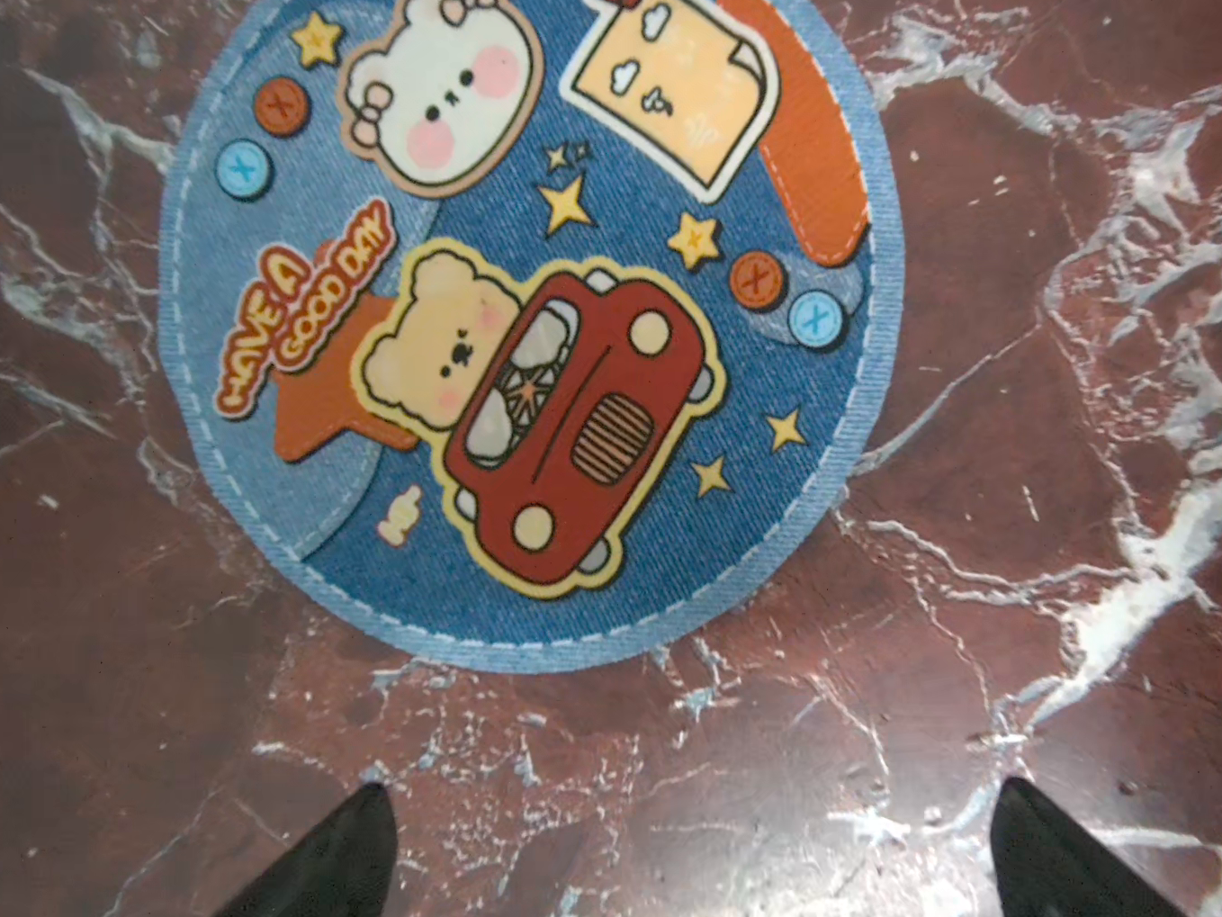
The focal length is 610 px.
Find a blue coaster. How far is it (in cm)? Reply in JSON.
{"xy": [534, 234], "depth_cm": 14.8}
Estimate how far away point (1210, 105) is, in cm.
14.8
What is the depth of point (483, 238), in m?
0.15
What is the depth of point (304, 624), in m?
0.15
